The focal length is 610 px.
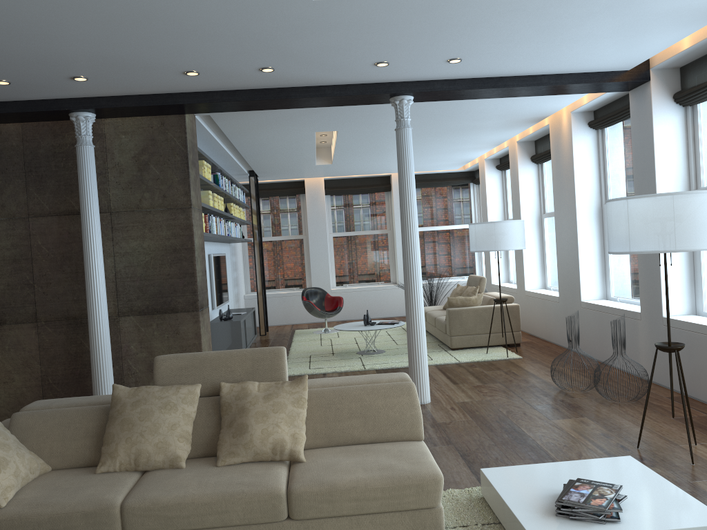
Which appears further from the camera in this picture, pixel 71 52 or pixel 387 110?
pixel 387 110

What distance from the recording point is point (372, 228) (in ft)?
43.3

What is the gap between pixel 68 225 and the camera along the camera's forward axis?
5.85 metres

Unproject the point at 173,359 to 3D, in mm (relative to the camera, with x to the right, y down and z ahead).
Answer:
(-1070, 565, 3644)

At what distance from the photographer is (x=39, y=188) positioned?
5.83 m

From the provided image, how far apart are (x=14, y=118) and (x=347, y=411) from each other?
427 cm

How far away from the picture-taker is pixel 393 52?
15.5ft

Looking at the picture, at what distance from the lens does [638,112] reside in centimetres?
595

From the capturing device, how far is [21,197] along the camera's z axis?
582 centimetres

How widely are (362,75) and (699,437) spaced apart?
385 centimetres

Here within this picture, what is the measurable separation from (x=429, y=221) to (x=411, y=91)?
778 cm

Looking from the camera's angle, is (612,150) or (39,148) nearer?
(39,148)

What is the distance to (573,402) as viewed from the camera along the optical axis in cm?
549

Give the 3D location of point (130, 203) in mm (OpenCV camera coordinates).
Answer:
(-2138, -593, 5880)

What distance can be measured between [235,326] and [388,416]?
533 centimetres

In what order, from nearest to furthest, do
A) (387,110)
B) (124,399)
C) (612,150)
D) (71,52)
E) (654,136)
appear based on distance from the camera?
(124,399) < (71,52) < (654,136) < (387,110) < (612,150)

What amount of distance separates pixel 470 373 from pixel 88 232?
14.0 feet

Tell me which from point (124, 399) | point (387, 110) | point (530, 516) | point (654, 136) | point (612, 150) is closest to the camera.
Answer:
point (530, 516)

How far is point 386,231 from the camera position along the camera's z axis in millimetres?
13164

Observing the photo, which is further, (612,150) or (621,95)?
(612,150)

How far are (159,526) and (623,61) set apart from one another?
513 cm

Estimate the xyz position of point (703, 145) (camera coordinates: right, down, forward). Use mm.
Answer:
(3194, -1088, 5592)

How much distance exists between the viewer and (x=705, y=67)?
5343 millimetres
